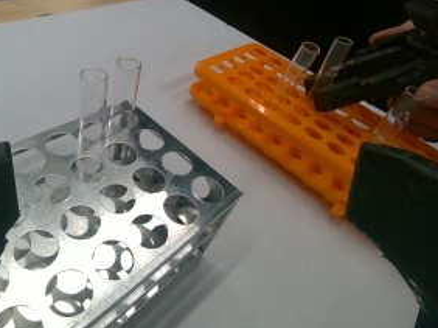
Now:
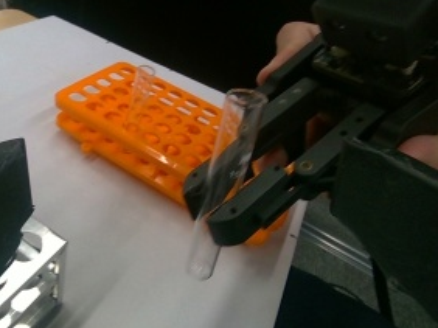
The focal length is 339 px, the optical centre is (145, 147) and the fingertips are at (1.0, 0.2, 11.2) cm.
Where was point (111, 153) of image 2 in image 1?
[243, 128]
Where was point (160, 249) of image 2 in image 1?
[291, 228]
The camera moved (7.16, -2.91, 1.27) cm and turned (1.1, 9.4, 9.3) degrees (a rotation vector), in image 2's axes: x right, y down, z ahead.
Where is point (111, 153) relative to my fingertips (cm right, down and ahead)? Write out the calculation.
In image 1: (243, 128)
Lens distortion: small
Corrected for the turn = (243, 128) rotated by (-1.1, -9.4, -9.3) degrees = (181, 124)
Shift in x = 181 - 111 = 70 px
Pixels from centre = 181 - 145 = 36 px
Depth = (focal length × move right - pixels from centre × move ahead) / shift = (339 × 7.16 - 36 × 1.27) / 70 = (2427.24 - 45.72) / 70 = 2381.52 / 70 = 34.0 cm
Right of the camera = (x - centre x) × depth / focal length = (111 - 145) × 34.0 / 339 = -3.4 cm
Down from the camera = (y - centre y) × depth / focal length = (153 - 147) × 34.0 / 339 = 0.6 cm
From the fingertips = (right, down, depth) - fingertips = (-3.4, 0.6, 34.0) - (1.0, 0.2, 11.2) = (-4.4, 0.4, 22.8) cm
If I closed now, would that point be between the fingertips? no
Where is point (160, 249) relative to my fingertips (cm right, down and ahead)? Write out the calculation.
In image 1: (291, 228)
Lens distortion: small
Corrected for the turn = (291, 228) rotated by (-1.1, -9.4, -9.3) degrees = (240, 211)
Shift in x = 240 - 160 = 80 px
Pixels from centre = 240 - 145 = 95 px
Depth = (focal length × move right - pixels from centre × move ahead) / shift = (339 × 7.16 - 95 × 1.27) / 80 = (2427.24 - 120.65) / 80 = 2306.59 / 80 = 28.8 cm
Right of the camera = (x - centre x) × depth / focal length = (160 - 145) × 28.8 / 339 = 1.3 cm
Down from the camera = (y - centre y) × depth / focal length = (249 - 147) × 28.8 / 339 = 8.7 cm
From the fingertips = (right, down, depth) - fingertips = (1.3, 8.7, 28.8) - (1.0, 0.2, 11.2) = (0.3, 8.5, 17.6) cm
If I closed now, would that point be between the fingertips? no
